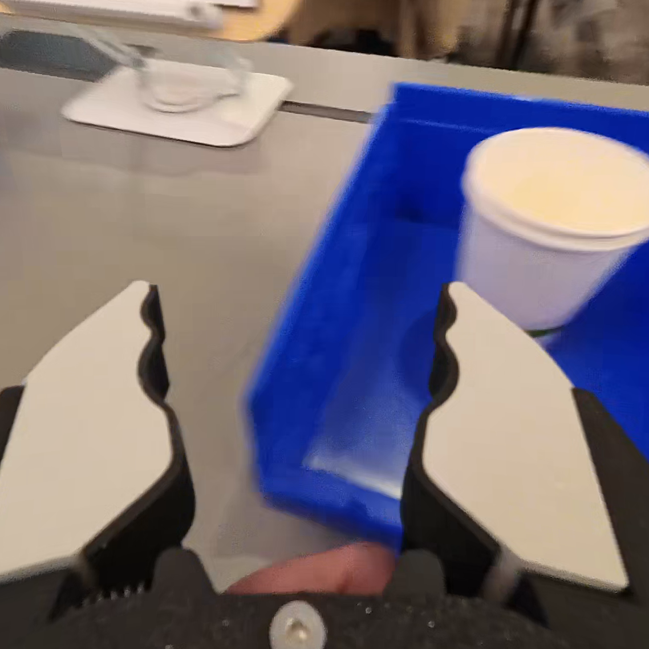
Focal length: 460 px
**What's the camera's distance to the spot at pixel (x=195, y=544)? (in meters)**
0.234 m

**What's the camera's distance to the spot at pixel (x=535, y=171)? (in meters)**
0.231 m

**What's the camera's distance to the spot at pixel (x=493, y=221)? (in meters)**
0.227 m

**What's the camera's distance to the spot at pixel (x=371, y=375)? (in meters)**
0.298 m

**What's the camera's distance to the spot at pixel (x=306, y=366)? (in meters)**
0.231 m

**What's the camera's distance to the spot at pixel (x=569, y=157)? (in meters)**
0.237 m

